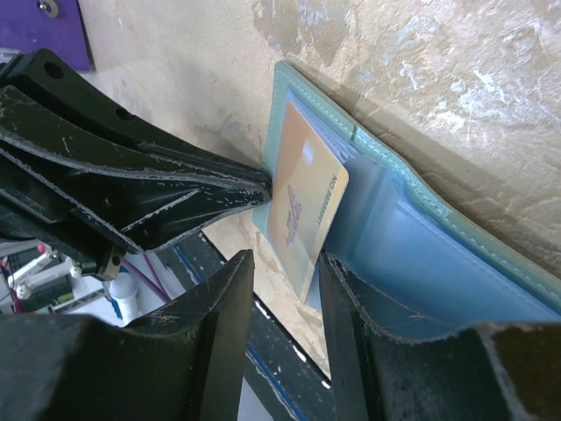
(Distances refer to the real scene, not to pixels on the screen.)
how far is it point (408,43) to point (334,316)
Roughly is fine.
0.09 metres
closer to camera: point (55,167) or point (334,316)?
point (334,316)
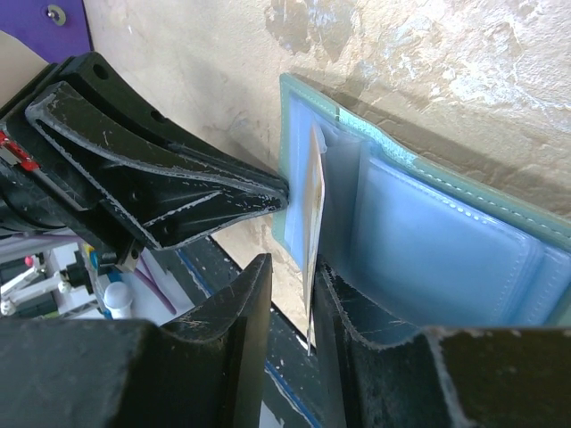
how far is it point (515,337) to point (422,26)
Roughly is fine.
0.12 metres
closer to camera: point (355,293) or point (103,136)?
point (355,293)
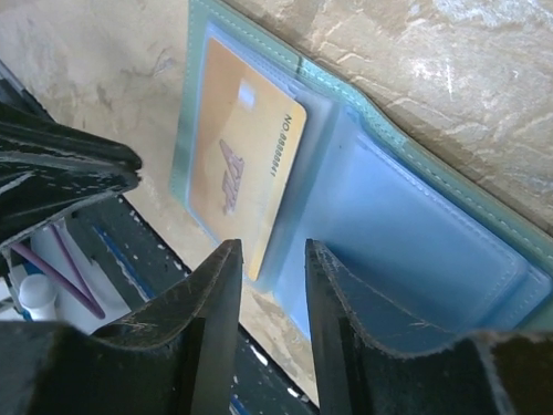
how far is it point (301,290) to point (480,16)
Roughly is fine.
0.11 metres
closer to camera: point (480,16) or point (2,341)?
point (2,341)
